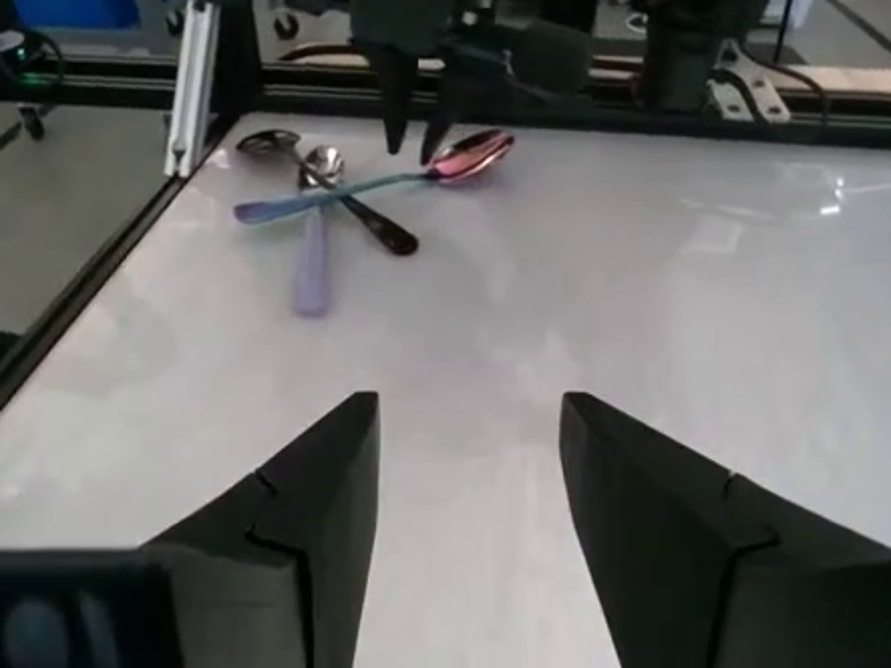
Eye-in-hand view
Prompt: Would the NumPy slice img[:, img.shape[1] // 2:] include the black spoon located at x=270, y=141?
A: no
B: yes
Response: A

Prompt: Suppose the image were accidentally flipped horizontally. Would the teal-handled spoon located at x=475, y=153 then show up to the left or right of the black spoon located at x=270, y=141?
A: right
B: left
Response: B

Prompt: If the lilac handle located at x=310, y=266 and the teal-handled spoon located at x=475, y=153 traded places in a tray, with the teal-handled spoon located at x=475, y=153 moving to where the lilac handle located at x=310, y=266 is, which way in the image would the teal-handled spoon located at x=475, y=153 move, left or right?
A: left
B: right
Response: A

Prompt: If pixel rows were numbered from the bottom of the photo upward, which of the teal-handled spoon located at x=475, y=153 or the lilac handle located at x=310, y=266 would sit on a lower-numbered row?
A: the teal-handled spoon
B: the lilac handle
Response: B

